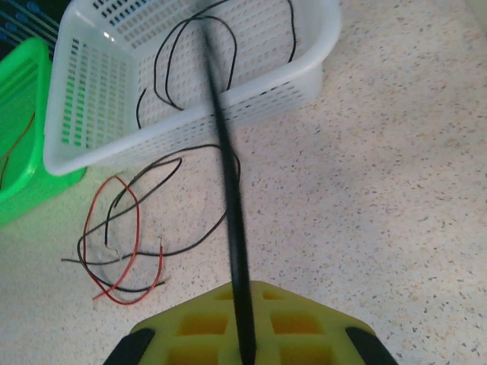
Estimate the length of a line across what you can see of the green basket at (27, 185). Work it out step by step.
True size ≈ 25.1 cm
Opposite edges: (42, 40), (42, 201)
Apparent size = 201 - 40 = 161 px
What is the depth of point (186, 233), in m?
0.351
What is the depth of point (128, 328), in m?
0.361
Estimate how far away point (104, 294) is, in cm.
39.4
